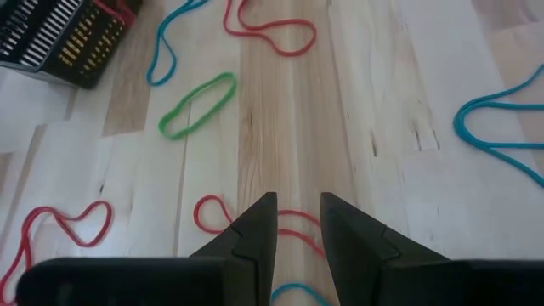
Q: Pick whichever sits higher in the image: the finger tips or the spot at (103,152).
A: the spot at (103,152)
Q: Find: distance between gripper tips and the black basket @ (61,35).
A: 24.8 centimetres
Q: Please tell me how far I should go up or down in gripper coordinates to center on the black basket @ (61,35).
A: 6.9 centimetres up
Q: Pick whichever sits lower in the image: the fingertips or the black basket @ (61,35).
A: the fingertips
